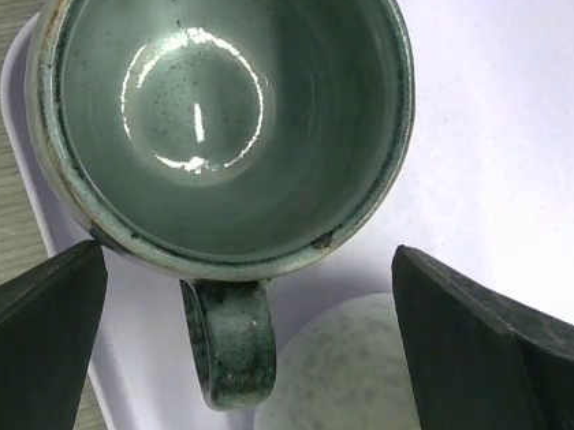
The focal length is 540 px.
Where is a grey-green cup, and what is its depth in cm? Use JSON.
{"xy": [220, 67], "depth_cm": 16.0}
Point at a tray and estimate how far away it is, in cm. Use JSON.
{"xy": [545, 180], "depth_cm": 23.2}
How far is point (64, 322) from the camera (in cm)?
11.7
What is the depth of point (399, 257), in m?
0.14
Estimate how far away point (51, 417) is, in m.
0.11
